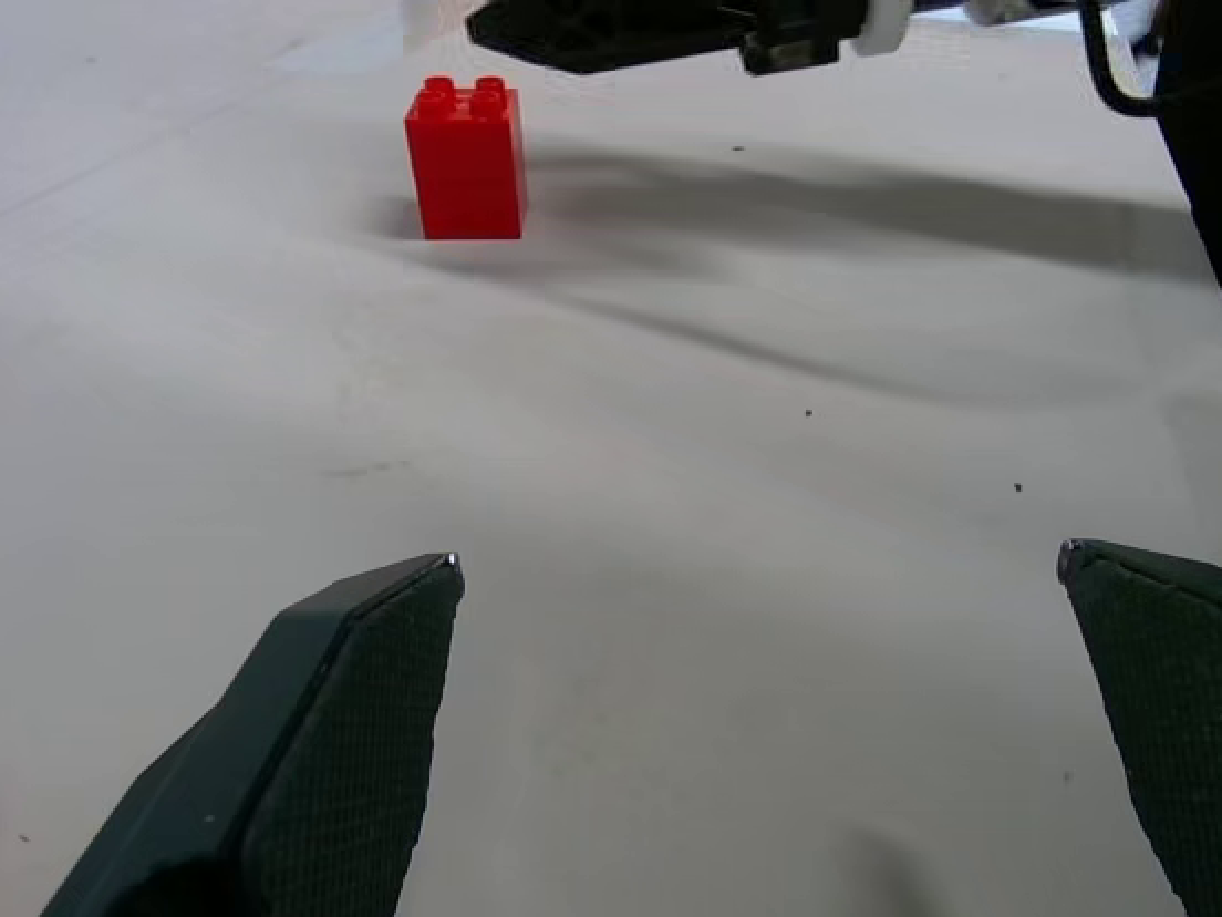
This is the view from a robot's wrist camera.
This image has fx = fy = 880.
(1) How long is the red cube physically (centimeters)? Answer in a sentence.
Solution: It comes to about 4.6 centimetres.
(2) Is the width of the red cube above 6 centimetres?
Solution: No
